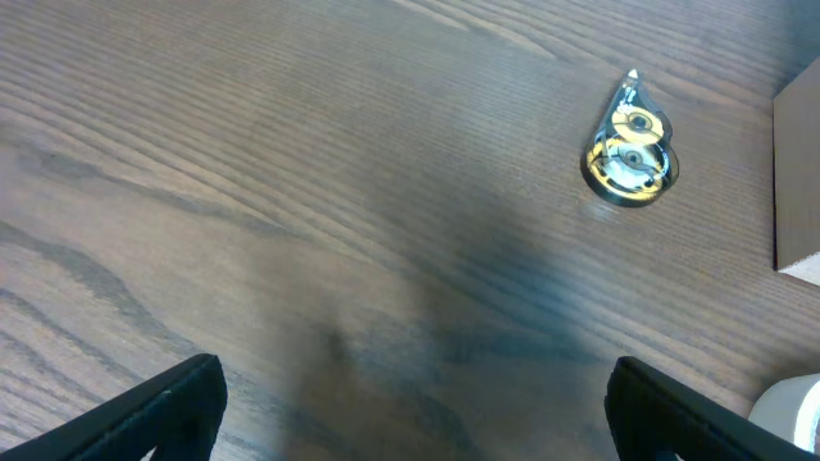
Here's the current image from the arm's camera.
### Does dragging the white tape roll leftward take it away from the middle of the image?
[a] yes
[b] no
[b] no

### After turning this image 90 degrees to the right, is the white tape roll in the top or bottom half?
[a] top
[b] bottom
[b] bottom

